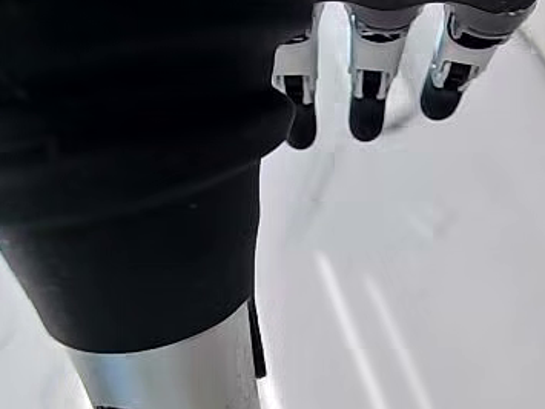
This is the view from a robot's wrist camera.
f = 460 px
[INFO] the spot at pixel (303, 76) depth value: 15.9 cm.
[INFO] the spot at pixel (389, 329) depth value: 55.6 cm.
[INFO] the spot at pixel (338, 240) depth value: 63.7 cm.
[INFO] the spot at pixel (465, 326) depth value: 50.5 cm.
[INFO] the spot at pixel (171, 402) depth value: 6.7 cm.
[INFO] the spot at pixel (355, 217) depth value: 63.4 cm.
